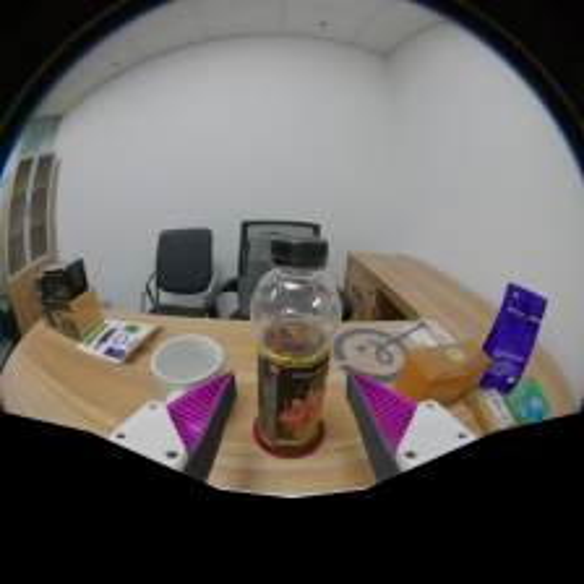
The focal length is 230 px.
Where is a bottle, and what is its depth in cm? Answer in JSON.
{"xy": [295, 308], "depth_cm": 14.7}
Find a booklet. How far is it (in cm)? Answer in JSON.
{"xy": [113, 342], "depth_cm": 34.9}
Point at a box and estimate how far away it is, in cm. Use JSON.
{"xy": [444, 374], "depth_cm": 23.1}
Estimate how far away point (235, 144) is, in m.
1.253
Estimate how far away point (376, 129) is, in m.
1.263
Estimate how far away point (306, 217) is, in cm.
148.7
